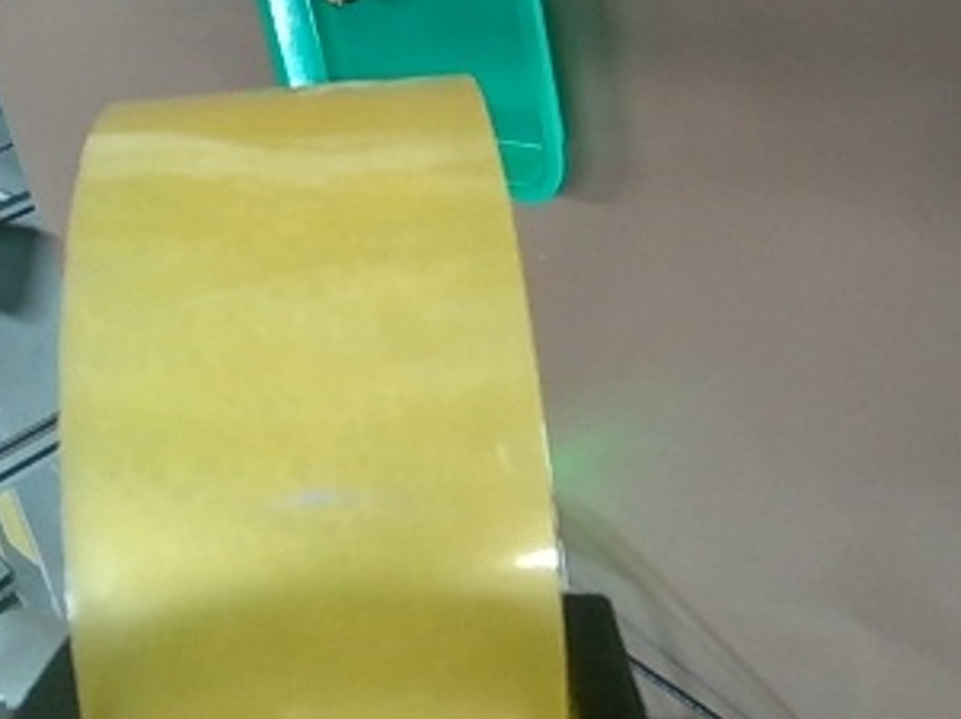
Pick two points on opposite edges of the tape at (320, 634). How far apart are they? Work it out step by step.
True size ~ 4.8 cm
Opposite edges: (64, 529), (547, 483)
Size in pixels = sqrt((547 - 64)**2 + (529 - 483)**2) = 485 px
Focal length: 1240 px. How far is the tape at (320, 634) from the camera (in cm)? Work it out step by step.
Distance from the camera = focal length * true size / size in pixels = 1240 * 4.8 / 485 = 12.3 cm
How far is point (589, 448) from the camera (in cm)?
85.4
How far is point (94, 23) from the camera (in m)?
1.128
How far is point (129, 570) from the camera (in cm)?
12.1
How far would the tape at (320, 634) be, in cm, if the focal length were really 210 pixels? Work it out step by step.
Distance from the camera = focal length * true size / size in pixels = 210 * 4.8 / 485 = 2.1 cm
